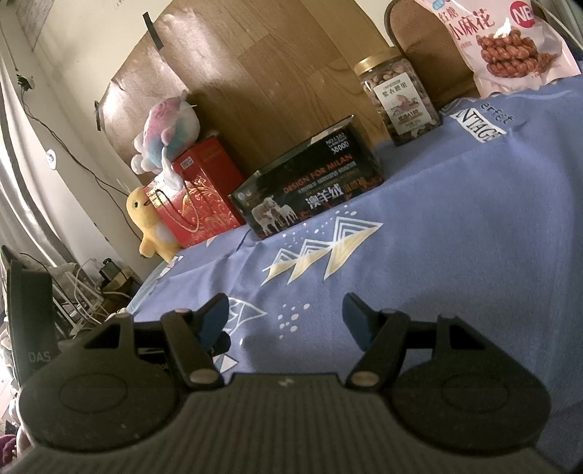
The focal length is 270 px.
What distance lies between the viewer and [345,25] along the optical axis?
0.380 m

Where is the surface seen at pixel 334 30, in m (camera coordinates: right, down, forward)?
(0.094, -0.373, 0.390)

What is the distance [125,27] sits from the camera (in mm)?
460

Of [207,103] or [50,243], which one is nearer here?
[207,103]

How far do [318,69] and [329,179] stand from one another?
27.5 cm

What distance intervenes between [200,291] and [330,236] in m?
0.211

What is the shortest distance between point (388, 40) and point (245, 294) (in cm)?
48.5

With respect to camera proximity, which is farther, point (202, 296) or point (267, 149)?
point (267, 149)

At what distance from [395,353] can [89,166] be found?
3.233ft

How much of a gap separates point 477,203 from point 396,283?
0.093 meters

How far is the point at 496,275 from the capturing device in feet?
0.391

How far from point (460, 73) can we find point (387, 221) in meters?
0.371

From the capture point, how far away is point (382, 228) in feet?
0.763

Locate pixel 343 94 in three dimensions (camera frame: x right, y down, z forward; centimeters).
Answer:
(11.4, -26.5, 46.5)

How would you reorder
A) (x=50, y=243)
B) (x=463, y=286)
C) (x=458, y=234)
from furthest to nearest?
(x=50, y=243)
(x=458, y=234)
(x=463, y=286)

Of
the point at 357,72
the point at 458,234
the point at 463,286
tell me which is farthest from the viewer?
the point at 357,72

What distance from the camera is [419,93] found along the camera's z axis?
33.7cm

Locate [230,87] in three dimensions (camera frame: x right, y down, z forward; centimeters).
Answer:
(-11.2, -30.9, 51.1)

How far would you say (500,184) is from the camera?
164mm

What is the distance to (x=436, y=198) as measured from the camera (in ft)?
0.690

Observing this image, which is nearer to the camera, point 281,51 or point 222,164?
point 281,51

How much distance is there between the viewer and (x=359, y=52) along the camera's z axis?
40.6 cm

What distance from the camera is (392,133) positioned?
1.279 feet
